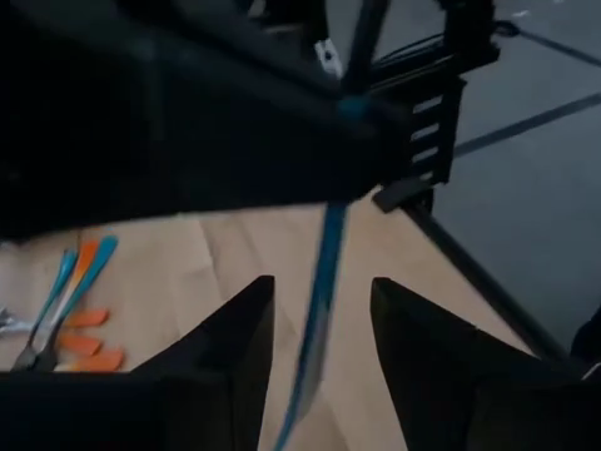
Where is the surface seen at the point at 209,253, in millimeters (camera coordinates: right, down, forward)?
(-93, 29, 412)

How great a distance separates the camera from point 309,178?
0.063 meters

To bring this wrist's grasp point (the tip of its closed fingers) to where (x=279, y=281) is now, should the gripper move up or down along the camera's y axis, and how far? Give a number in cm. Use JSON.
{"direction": "down", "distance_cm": 3.1}

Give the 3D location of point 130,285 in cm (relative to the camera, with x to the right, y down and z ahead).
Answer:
(-16.8, 5.9, 39.8)

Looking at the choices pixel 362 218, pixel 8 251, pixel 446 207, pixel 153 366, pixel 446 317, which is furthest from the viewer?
pixel 446 207

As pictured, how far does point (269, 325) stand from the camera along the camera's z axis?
90 mm

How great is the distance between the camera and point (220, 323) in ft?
0.246

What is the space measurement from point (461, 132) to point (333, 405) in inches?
71.38

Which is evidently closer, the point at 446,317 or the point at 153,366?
the point at 153,366

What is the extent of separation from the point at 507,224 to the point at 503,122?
666mm

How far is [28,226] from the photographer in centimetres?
8.7

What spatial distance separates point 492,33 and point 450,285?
412mm

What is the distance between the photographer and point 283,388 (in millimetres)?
302

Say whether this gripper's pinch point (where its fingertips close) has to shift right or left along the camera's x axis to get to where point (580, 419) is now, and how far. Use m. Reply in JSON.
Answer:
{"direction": "right", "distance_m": 0.021}

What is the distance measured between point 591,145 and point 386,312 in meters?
1.992

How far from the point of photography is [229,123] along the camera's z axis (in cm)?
6.2

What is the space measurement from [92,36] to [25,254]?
0.487 m

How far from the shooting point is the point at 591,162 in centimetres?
159.6

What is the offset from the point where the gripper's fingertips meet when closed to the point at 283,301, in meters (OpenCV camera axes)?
(-0.023, 0.047, 0.248)

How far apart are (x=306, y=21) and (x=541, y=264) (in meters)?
1.200

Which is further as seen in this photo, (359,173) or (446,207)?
(446,207)

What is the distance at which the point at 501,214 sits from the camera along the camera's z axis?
4.858ft

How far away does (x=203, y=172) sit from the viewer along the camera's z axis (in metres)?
0.067

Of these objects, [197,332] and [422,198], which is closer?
[197,332]

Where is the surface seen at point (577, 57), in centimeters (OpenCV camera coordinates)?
(148.1, -90.0, 217.8)

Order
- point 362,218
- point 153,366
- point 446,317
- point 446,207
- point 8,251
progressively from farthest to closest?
point 446,207 → point 8,251 → point 362,218 → point 446,317 → point 153,366

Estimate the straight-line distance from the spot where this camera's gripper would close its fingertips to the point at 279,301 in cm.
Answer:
25.5
